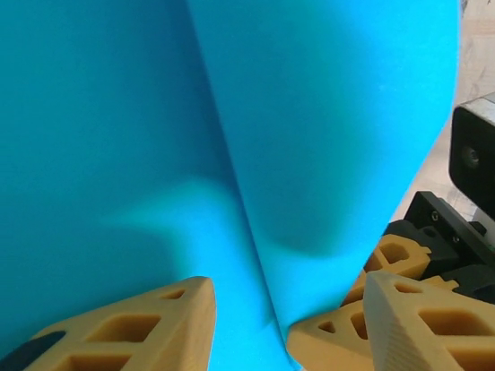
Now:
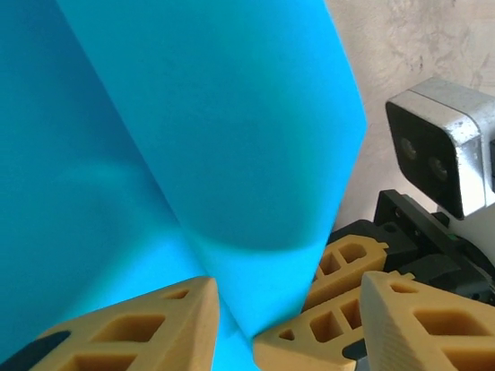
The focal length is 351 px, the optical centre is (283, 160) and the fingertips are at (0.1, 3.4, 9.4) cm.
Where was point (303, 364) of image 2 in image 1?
[345, 357]
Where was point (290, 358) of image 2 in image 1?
[330, 349]
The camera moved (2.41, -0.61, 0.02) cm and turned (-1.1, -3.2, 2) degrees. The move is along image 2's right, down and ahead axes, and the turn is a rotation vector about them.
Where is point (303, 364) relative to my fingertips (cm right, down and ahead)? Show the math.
In image 1: (345, 357)
Lens distortion: small
Corrected for the turn = (345, 357) rotated by (1.1, 3.2, -2) degrees = (371, 348)
Disparity in x = 371 − 303 = 68 px
Pixels from centre = 371 − 283 = 88 px
Depth = (focal length × move right − pixels from centre × move ahead) ÷ disparity = (351 × 2.41 − 88 × 0.02) ÷ 68 = (845.91 − 1.76) ÷ 68 = 844.15 ÷ 68 = 12.4 cm
Right of the camera = (x − centre x) × depth ÷ focal length = (303 − 283) × 12.4 ÷ 351 = 0.7 cm
Down from the camera = (y − centre y) × depth ÷ focal length = (364 − 160) × 12.4 ÷ 351 = 7.2 cm
From the fingertips = (right, down, depth) − fingertips = (0.7, 7.2, 12.4) − (0.1, 3.4, 9.4) = (0.6, 3.8, 3.0) cm
Between the fingers? no
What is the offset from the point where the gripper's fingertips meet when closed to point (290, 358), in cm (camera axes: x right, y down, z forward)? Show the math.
In image 1: (330, 349)
Lens distortion: small
Corrected for the turn = (330, 349) rotated by (1.1, 3.2, -2) degrees = (356, 340)
Disparity in x = 356 − 290 = 66 px
Pixels from centre = 356 − 283 = 73 px
Depth = (focal length × move right − pixels from centre × move ahead) ÷ disparity = (351 × 2.41 − 73 × 0.02) ÷ 66 = (845.91 − 1.46) ÷ 66 = 844.45 ÷ 66 = 12.8 cm
Right of the camera = (x − centre x) × depth ÷ focal length = (290 − 283) × 12.8 ÷ 351 = 0.3 cm
Down from the camera = (y − centre y) × depth ÷ focal length = (358 − 160) × 12.8 ÷ 351 = 7.2 cm
From the fingertips = (right, down, depth) − fingertips = (0.3, 7.2, 12.8) − (0.1, 3.4, 9.4) = (0.2, 3.8, 3.4) cm
Between the fingers? no
